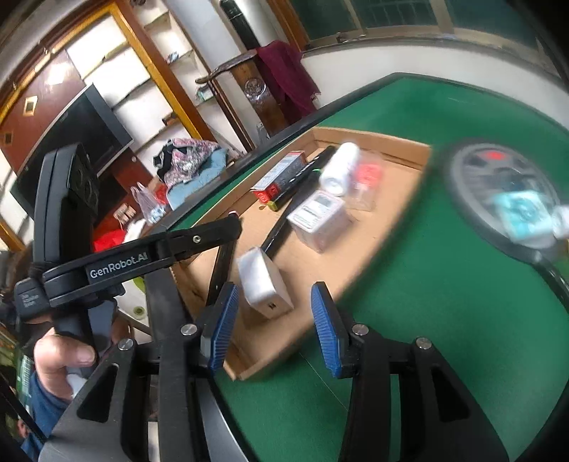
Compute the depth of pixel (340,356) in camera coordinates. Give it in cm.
6.4
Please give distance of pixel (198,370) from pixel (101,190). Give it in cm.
200.3
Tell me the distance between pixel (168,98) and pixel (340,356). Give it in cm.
193.3
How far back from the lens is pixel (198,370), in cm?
6.2
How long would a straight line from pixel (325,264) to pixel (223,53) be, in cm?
195.5
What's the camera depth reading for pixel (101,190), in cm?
141.5
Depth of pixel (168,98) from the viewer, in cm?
138.2
